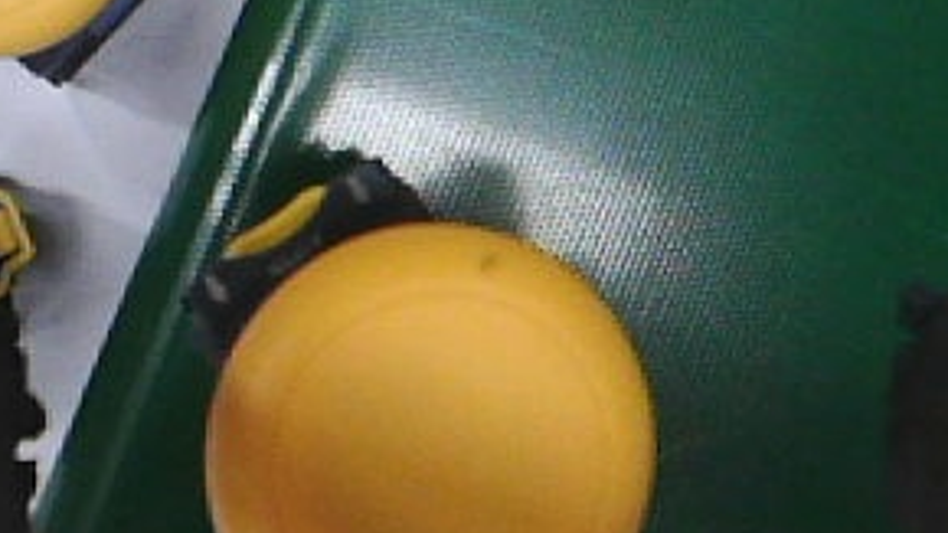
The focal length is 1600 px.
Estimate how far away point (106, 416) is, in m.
0.20
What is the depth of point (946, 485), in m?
0.11
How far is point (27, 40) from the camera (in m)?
0.20
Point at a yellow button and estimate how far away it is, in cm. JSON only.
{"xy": [429, 429], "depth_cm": 13.1}
